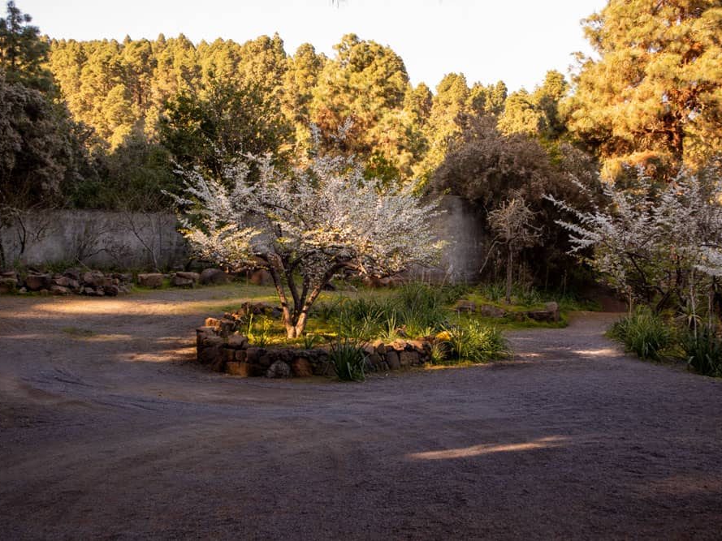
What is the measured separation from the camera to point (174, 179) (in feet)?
69.0

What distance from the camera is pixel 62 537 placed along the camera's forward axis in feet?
10.2

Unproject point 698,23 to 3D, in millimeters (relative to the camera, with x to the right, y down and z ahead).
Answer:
(9853, -7224, 17716)

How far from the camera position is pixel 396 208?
9.63 meters

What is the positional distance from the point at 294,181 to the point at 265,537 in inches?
314

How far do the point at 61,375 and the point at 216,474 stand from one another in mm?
4807

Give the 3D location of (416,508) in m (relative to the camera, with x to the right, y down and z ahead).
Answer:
(0.31, 1.34, 3.44)

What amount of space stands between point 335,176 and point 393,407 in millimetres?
4802

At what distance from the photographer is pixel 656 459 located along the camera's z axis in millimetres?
4266

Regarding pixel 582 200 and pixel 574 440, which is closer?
pixel 574 440

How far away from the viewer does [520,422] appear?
18.3 feet

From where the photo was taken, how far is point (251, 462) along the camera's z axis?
4310mm

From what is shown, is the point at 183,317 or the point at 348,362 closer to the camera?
the point at 348,362

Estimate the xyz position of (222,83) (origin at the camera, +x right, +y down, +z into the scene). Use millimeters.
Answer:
(-4806, -6470, 21228)

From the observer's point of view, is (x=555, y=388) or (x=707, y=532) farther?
(x=555, y=388)

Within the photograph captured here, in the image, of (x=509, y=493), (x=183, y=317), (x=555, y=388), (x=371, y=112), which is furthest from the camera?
(x=371, y=112)

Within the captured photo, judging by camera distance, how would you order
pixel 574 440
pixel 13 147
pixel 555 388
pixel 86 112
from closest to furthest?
pixel 574 440, pixel 555 388, pixel 13 147, pixel 86 112

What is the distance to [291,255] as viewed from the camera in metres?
10.4

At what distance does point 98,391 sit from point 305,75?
49855 mm

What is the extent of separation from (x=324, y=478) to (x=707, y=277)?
897 centimetres

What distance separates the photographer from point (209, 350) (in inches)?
359

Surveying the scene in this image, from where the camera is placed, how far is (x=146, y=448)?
4656 millimetres

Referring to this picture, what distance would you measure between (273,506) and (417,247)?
6889mm
